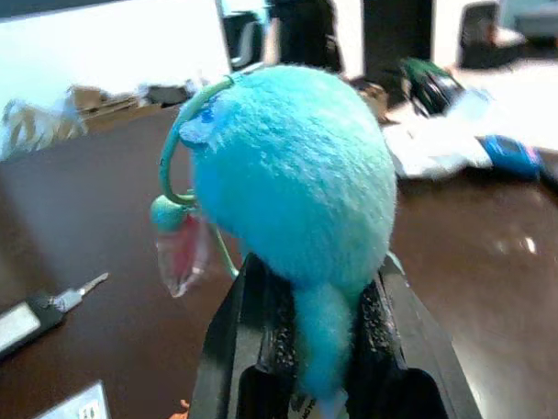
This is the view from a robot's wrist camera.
Going straight from the key at column 79, row 295 to the fluffy turquoise pompom at column 294, row 186 covers 0.346m.
The distance of the dark counter at column 495, row 291 from the point at column 302, row 184 is about 0.258m.
The point at column 532, row 351 sits 0.222m from the camera.
